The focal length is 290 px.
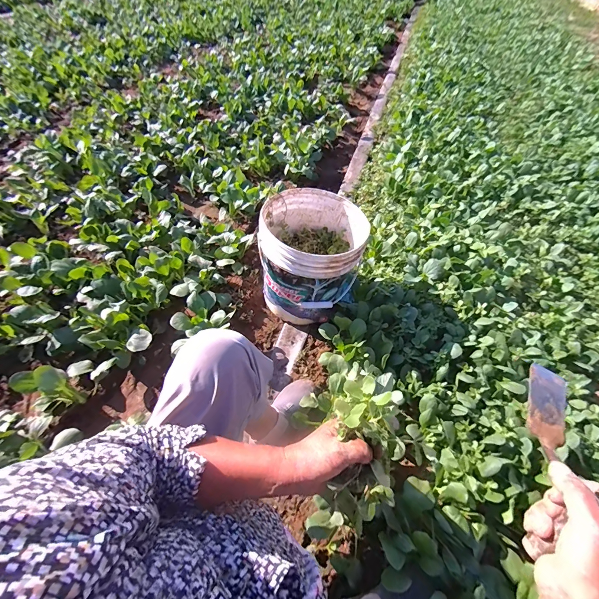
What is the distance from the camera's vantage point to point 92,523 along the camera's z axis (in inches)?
7.56

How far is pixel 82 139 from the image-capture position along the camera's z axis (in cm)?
146.4

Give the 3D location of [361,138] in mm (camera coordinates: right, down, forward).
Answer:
(391, -1010, 1850)

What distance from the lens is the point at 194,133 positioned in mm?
1601

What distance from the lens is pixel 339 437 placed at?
1.190 ft

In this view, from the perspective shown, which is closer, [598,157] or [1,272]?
[1,272]

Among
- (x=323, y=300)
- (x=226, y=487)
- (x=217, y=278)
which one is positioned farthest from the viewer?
(x=217, y=278)

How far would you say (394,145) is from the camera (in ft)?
5.356

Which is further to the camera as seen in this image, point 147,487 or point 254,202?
point 254,202

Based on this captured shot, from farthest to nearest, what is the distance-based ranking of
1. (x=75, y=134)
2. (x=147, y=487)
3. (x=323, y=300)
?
(x=75, y=134) → (x=323, y=300) → (x=147, y=487)

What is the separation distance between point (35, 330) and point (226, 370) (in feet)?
2.891

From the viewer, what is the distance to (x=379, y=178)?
1487 millimetres

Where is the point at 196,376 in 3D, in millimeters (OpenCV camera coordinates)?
(-153, 115, 436)

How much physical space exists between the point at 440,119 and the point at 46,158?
7.125ft

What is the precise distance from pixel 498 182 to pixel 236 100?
5.309 feet

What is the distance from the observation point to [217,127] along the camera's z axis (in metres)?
1.653

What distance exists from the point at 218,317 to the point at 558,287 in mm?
1207

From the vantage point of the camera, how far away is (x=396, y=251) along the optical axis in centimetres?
112.1

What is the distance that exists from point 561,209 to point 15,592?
1.813m

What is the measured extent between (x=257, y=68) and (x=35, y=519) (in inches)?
111.53

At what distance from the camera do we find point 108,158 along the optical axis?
140.3cm

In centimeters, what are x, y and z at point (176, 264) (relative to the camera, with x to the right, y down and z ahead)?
(-43.2, -12.2, 103.7)

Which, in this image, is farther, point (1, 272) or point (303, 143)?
point (303, 143)
